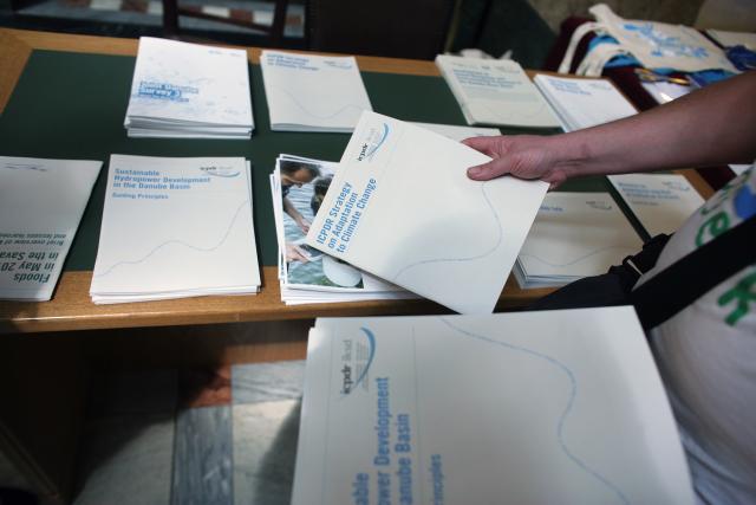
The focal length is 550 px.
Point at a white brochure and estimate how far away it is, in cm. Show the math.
Location: (423, 214)
Edge pixels: (336, 174), (515, 254)
Size in pixels = √((515 - 336)² + (254 - 174)²) = 196 px
True size ≈ 29.0 cm
Depth = focal length × true size / size in pixels = 550 × 29.0 / 196 = 81.4 cm
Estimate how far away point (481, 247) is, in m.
0.808
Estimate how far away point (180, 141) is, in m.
1.001
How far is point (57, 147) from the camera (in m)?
0.934
